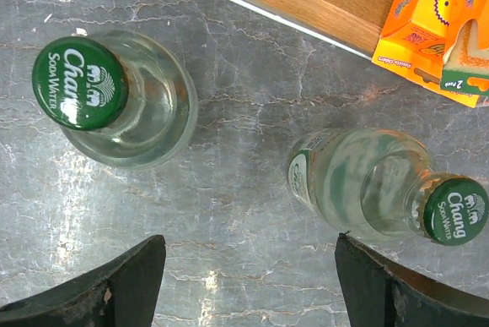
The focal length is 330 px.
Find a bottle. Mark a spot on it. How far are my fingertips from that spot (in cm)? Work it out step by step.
Where the fingertips would meet: pixel (248, 243), depth: about 14.9 cm
Bottle: pixel (370, 181), depth: about 15.5 cm
Ahead = object depth - fingertip depth = 15.5 - 14.9 = 0.6 cm
Right of the fingertips: about 5.7 cm
Down from the fingertips: about -2.9 cm
Straight-line distance = sqrt(ahead^2 + right^2 + down^2) = sqrt(0.6^2 + 5.7^2 + (-2.9)^2) = 6.4 cm
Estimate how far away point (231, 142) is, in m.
0.271
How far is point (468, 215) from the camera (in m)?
0.123
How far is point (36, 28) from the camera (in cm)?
23.4
